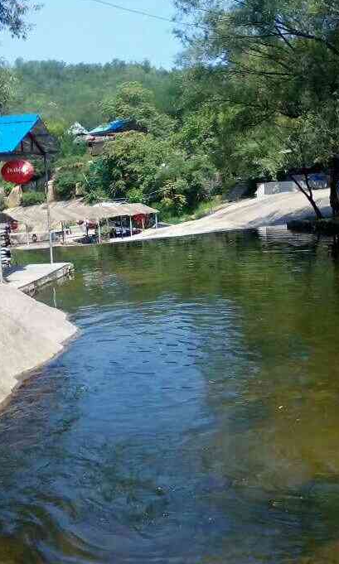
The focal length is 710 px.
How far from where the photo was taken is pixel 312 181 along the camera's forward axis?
164 ft

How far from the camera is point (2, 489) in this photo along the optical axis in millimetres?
6188

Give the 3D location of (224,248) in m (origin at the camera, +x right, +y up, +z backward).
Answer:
(2.30, 1.43, -29.98)

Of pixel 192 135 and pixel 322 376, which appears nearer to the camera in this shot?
pixel 322 376

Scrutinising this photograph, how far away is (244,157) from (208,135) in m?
21.9

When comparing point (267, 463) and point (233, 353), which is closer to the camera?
point (267, 463)

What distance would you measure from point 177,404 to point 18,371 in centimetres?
273

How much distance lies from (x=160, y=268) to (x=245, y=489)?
58.3ft

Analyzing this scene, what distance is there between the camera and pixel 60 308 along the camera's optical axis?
1613cm

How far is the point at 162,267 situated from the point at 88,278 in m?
3.01

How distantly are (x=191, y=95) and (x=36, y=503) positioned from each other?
24728 millimetres

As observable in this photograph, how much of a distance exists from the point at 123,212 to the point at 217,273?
25641 mm

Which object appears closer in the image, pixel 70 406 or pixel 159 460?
pixel 159 460

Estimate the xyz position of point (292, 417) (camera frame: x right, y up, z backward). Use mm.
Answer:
(1307, -1446, -7611)

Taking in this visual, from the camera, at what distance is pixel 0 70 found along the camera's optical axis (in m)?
16.2

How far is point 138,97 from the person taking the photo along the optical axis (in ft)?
227

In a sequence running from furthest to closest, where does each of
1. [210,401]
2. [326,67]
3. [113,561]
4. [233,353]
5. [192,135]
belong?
[192,135] → [326,67] → [233,353] → [210,401] → [113,561]

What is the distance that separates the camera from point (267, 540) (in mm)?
5040

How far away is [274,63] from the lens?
1027 inches

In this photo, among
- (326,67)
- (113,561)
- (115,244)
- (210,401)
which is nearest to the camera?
(113,561)

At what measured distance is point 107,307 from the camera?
15961 millimetres

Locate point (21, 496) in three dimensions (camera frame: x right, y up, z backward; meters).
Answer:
(-1.23, -1.78, -6.03)

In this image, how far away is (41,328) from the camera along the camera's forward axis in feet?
40.3
